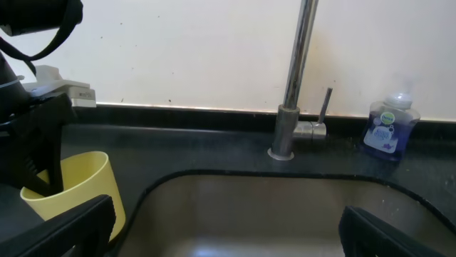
teleop check: sideways distance from claw to the blue soap bottle at [391, 128]?
Answer: Roughly 298 mm to the right.
Relative to where the hand is now, is the chrome faucet at [298, 78] left or right?
Answer: Should be right.
how far do I still have to push forward to be even with the blue soap bottle at [391, 128]
Answer: Estimated 314 mm.
Forward distance along the tool axis, fingertips to the chrome faucet at [298, 78]?
Answer: That'd be 299 mm.
